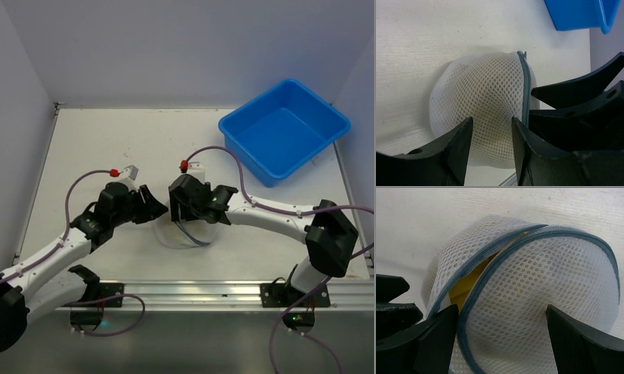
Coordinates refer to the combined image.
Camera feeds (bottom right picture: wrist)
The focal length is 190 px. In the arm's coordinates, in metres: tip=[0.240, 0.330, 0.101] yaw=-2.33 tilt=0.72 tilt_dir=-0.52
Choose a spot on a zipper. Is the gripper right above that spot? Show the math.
Zipper: pixel (481, 280)
Going straight down, the gripper lands at: (501, 305)
Offset right in the picture ≈ -0.009 m
Offset up in the picture ≈ 0.022 m
Picture right, in the arm's axes = (cos(yaw), sin(yaw)) = (cos(-2.33), sin(-2.33)) = (-0.688, -0.725)
Picture up, in the arm's axes = (-sin(yaw), cos(yaw)) = (0.725, -0.688)
Move = offset right × picture right + offset up × picture up = -0.009 × (-0.688, -0.725) + 0.022 × (0.725, -0.688) = (0.022, -0.009) m
Target = tip + move = (0.240, 0.330) + (0.022, -0.009) = (0.262, 0.321) m
Length of the move = √(0.022² + (-0.009)²) = 0.024 m
Lined up (within 0.02 m)? 0.024 ≥ 0.02, so no
